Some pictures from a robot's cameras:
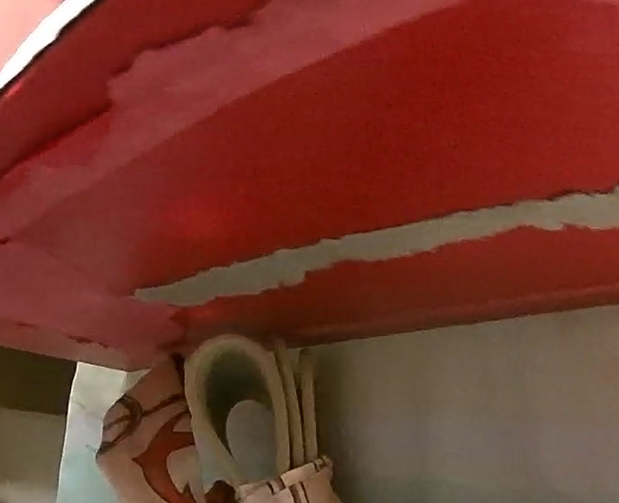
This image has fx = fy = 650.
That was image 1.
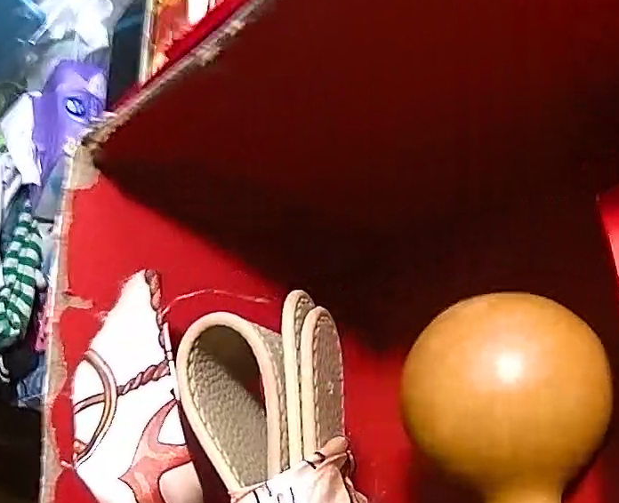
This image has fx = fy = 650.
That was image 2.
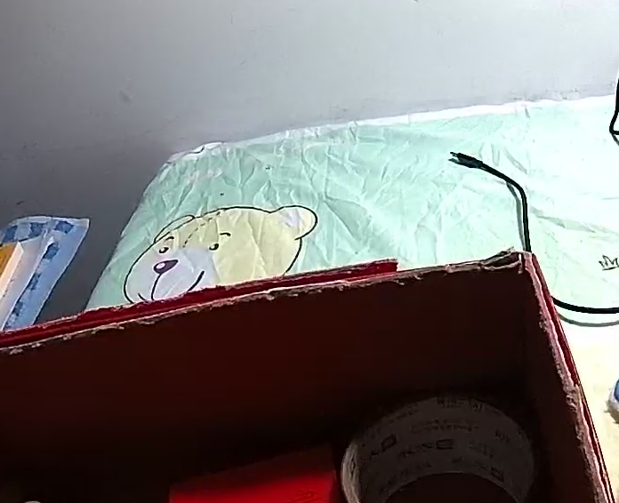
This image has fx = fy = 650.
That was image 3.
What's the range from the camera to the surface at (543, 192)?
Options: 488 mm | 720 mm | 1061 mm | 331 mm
488 mm
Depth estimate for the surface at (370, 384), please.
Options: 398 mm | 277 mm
277 mm
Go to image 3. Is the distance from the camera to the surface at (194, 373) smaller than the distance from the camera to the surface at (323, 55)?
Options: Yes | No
Yes
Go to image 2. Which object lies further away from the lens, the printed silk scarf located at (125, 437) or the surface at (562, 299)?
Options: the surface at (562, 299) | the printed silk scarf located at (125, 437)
the surface at (562, 299)
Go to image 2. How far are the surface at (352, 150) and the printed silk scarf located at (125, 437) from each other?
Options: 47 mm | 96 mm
96 mm
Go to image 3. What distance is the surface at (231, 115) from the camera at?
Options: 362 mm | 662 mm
662 mm
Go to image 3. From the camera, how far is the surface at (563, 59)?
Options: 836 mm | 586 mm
586 mm
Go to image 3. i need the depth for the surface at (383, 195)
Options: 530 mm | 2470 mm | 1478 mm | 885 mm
530 mm
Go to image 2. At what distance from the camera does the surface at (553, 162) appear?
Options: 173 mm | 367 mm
173 mm
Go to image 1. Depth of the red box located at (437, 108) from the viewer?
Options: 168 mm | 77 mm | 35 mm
77 mm
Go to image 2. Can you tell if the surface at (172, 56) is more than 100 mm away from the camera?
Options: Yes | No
Yes
